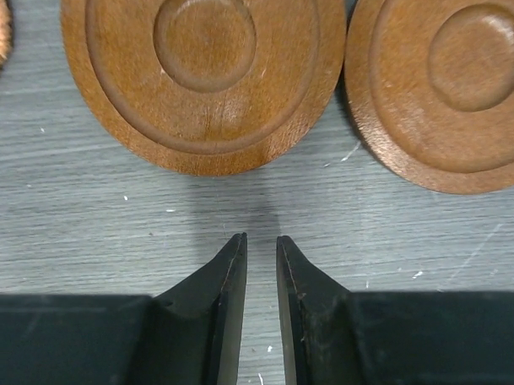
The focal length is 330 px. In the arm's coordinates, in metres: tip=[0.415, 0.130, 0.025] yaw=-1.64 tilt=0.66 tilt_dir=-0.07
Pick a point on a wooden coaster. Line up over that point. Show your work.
Wooden coaster: pixel (208, 84)
Where the gripper would land: (261, 234)
Offset right in the picture: about -0.021 m
Offset up in the picture: about 0.067 m
Picture right, in the arm's axes = (cos(yaw), sin(yaw)) = (cos(-1.64), sin(-1.64)) = (-0.069, -0.998)
Picture up, in the arm's axes = (-sin(yaw), cos(yaw)) = (0.998, -0.069)
Move = offset right * picture right + offset up * picture up = -0.021 * (-0.069, -0.998) + 0.067 * (0.998, -0.069) = (0.068, 0.016) m
New position = tip + move = (0.415, 0.130) + (0.068, 0.016) = (0.483, 0.146) m
Distance to move = sqrt(0.068^2 + 0.016^2) = 0.070 m
Lined up to begin with (within 0.02 m)? 0.070 >= 0.02, so no
